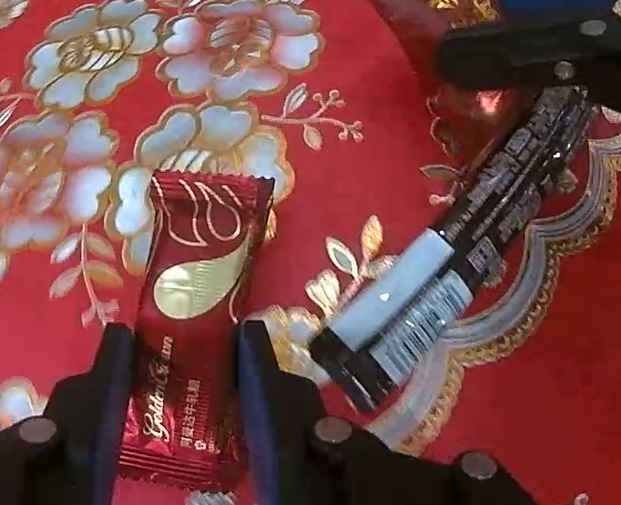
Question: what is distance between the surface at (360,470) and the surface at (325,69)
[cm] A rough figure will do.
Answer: Approximately 13 cm.

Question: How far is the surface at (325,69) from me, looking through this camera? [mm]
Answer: Somewhere near 163 mm.

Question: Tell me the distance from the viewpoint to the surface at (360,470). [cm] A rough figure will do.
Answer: The depth is 7 cm.

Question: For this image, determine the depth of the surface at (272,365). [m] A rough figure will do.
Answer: Roughly 0.10 m.

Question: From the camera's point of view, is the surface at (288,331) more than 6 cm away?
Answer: Yes

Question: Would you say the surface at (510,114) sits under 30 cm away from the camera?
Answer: Yes

